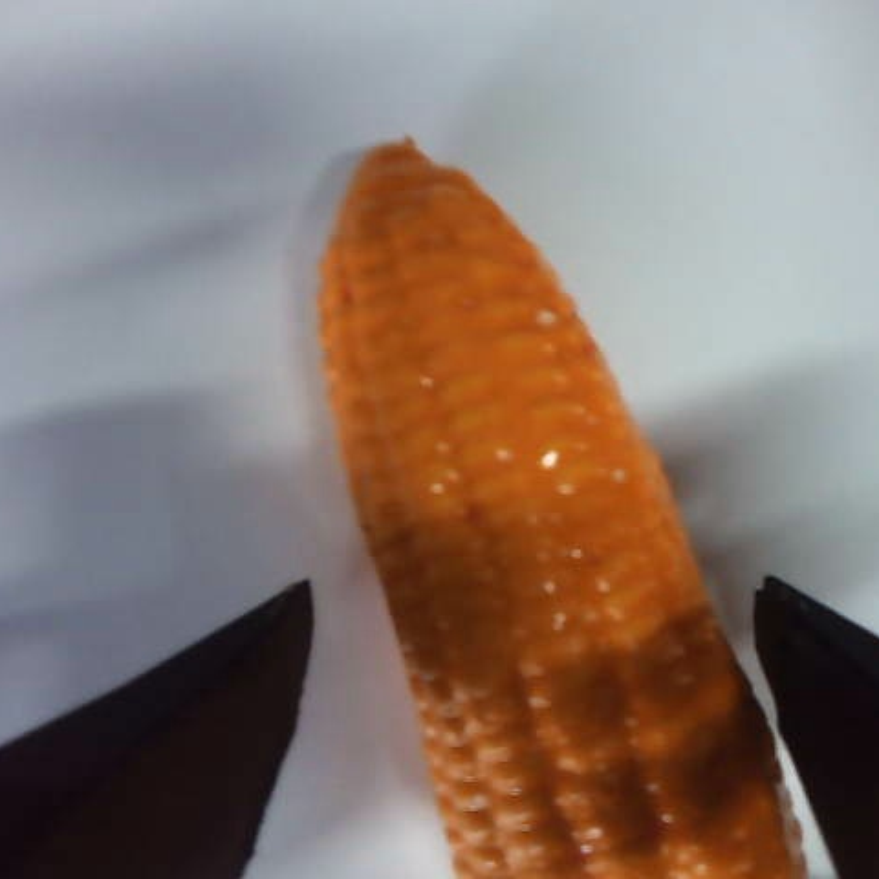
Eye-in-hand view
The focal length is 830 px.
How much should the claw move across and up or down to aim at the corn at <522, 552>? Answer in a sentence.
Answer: Adjust 0.2 cm to the left and 2.0 cm up.
